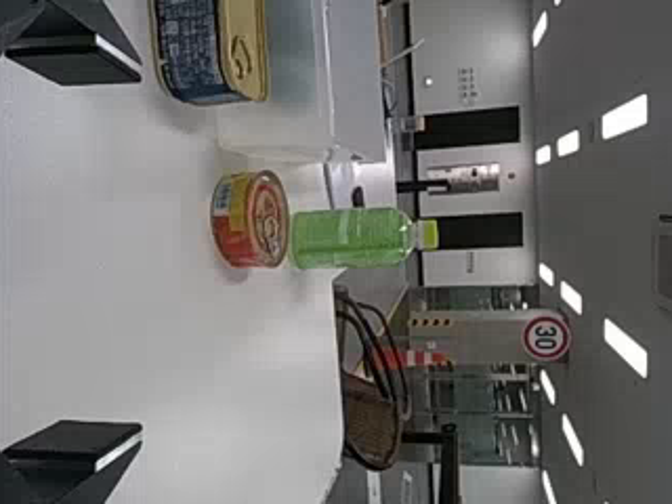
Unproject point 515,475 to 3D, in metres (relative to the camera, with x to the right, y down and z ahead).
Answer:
(2.637, 3.286, 6.512)

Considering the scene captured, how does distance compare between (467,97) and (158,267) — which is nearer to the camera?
(158,267)

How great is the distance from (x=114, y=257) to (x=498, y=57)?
23.044 feet

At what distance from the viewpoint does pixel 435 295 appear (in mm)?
6738

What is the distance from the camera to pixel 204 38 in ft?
0.932

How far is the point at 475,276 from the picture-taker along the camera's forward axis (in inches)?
267.24

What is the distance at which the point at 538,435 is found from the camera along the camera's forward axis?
6.786 meters

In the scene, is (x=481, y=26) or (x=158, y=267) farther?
(x=481, y=26)

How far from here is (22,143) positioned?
0.658 feet

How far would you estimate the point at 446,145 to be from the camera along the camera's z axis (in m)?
6.372

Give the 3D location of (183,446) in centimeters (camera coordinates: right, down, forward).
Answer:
(-9.8, 12.6, 30.0)

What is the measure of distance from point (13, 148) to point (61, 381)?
0.343ft

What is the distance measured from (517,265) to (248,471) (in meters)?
6.963

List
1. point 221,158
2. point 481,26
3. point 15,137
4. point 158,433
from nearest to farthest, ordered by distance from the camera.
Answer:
point 15,137 → point 158,433 → point 221,158 → point 481,26

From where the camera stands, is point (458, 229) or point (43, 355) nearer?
point (43, 355)

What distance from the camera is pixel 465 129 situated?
250.77 inches

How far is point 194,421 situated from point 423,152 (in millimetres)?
6435

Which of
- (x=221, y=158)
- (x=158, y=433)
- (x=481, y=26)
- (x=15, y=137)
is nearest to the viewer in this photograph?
(x=15, y=137)

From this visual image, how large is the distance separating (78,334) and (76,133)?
9.8 centimetres

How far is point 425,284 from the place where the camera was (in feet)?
22.156

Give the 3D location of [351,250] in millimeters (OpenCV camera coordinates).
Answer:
(17, -1, 470)

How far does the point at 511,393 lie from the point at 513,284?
1.649 meters

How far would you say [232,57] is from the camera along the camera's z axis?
0.954 ft
